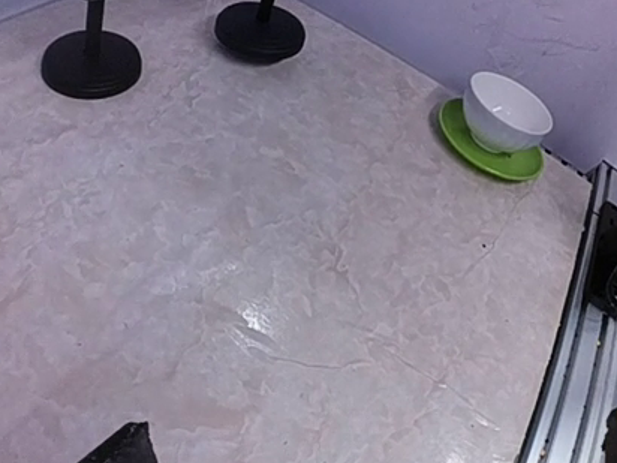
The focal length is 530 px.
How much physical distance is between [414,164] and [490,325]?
206mm

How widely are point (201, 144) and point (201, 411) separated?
0.858 ft

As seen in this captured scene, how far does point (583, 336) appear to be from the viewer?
1.540 ft

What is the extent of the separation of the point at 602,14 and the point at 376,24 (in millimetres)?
354

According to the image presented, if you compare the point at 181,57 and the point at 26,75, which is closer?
the point at 26,75

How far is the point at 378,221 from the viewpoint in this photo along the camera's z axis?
0.50 m

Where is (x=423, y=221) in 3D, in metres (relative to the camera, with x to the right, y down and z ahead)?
(0.113, -0.010, 0.517)

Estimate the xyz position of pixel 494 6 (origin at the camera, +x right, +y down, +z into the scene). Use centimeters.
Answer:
(26.4, -32.3, 67.9)

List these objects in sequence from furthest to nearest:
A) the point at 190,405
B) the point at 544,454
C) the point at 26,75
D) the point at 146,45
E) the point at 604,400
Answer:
1. the point at 146,45
2. the point at 26,75
3. the point at 604,400
4. the point at 544,454
5. the point at 190,405

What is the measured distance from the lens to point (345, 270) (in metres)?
0.45

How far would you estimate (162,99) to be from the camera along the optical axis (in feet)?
1.73

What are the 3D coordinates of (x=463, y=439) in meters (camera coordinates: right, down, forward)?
(0.114, 0.161, 0.372)

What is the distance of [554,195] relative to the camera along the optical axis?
0.61 metres

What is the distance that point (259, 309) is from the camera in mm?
403

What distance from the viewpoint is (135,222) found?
16.57 inches

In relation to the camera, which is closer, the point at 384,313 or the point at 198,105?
the point at 384,313

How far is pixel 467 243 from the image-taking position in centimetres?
51.5

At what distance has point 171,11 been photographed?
64.2cm

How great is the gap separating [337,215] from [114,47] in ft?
1.02

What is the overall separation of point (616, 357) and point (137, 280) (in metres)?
0.45

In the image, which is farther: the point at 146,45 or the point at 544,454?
the point at 146,45

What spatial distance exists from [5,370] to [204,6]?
0.54 m

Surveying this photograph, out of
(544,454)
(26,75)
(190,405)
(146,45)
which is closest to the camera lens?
(190,405)
